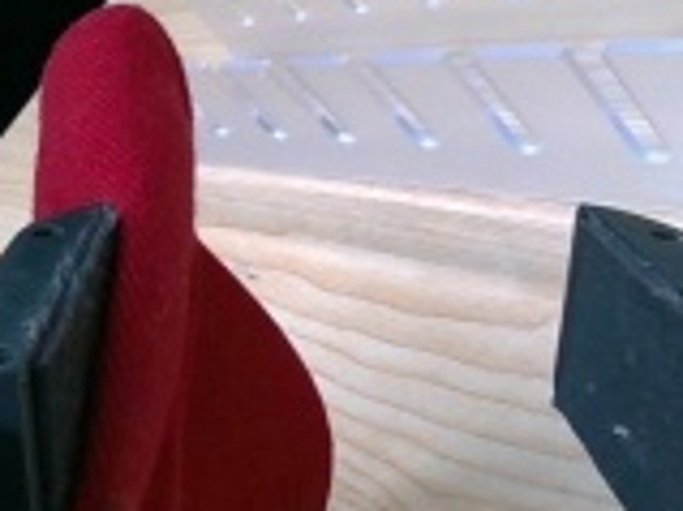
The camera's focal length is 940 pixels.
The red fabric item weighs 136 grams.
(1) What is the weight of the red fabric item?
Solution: 136 grams
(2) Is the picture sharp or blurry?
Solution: It is rather blurry and low in detail.
(3) I'd like to know which is nearer the camera: the spot seen at 135,354 or the spot at pixel 474,319.
Solution: spot seen at 135,354
(4) Give me the depth of the spot at pixel 246,392. [centimetres] A rough figure will do. Number only.
Solution: 19
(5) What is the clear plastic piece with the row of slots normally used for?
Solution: Probably holding thin items upright
(6) Depth estimate for the spot at pixel 19,410, please. [centimetres] A rough figure will do. Number only.
Solution: 7
(7) Which has more distance from the camera: the spot at pixel 612,191 or the spot at pixel 264,139?
Solution: spot at pixel 264,139
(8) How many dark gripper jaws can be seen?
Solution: There are two dark gripper jaws.
